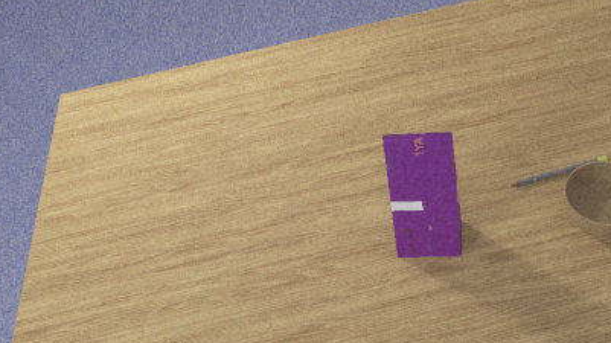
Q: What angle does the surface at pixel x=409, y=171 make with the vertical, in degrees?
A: 18
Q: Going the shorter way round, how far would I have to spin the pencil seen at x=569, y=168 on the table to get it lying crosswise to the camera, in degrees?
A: 10
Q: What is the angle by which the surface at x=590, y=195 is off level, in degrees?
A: 0
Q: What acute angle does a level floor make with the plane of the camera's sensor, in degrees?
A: 43
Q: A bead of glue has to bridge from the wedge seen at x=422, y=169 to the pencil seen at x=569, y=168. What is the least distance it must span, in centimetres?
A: 7.6
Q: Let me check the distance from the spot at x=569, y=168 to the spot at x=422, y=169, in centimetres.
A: 21.5
